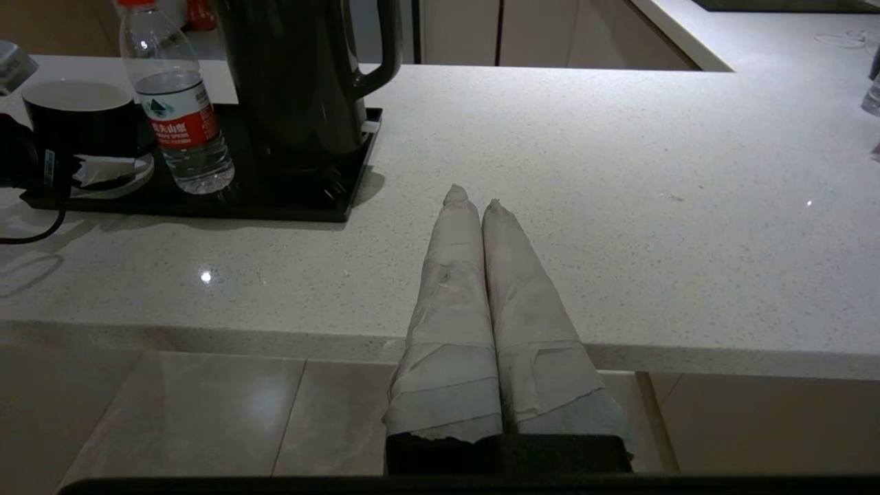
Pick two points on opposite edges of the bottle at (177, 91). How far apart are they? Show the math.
Physical size: about 5.9 cm
Edges: (141, 104), (203, 83)
Apparent size = sqrt((203 - 141)^2 + (104 - 83)^2) = 65 px
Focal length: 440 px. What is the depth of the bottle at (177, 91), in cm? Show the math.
Depth = focal length * physical size / apparent size = 440 * 5.9 / 65 = 39.9 cm
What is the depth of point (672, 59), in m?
1.01
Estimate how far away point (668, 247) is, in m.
0.43
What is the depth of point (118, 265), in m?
0.38
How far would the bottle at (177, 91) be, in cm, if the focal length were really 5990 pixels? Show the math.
Depth = focal length * physical size / apparent size = 5990 * 5.9 / 65 = 543.7 cm
